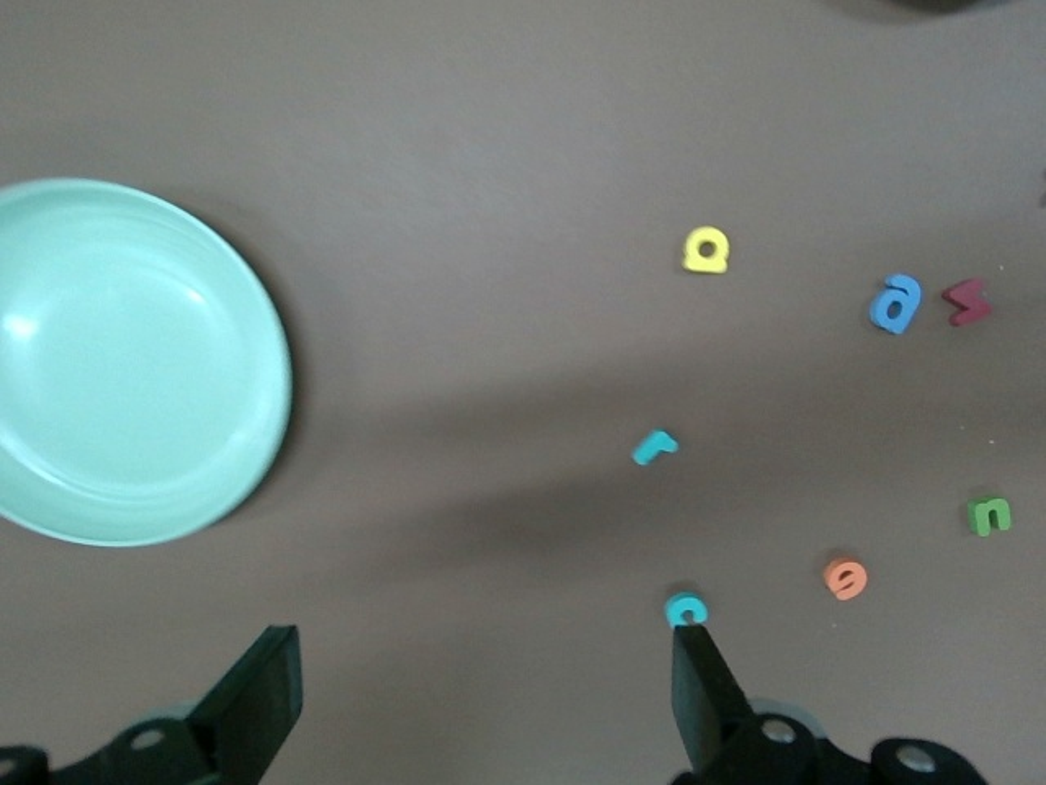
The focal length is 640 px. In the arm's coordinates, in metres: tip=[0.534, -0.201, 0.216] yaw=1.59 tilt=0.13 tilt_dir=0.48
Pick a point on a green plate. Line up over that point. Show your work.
Green plate: at (147, 358)
Going straight down, the gripper lands at: (489, 426)
Gap right in the image ≈ -0.192 m
Gap up in the image ≈ 0.049 m
Image right, in the arm's axes = (cos(yaw), sin(yaw)) = (cos(1.59), sin(1.59)) = (-0.019, 1.000)
Image up, in the arm's axes = (-sin(yaw), cos(yaw)) = (-1.000, -0.019)
Move = gap right × image right + gap up × image up = -0.192 × (-0.019, 1.000) + 0.049 × (-1.000, -0.019) = (-0.045, -0.193) m
Target = tip + move = (0.534, -0.201) + (-0.045, -0.193) = (0.489, -0.394) m
Distance to move = √((-0.045)² + (-0.193)²) = 0.198 m
Already lined up (within 0.02 m)? 0.198 ≥ 0.02, so no
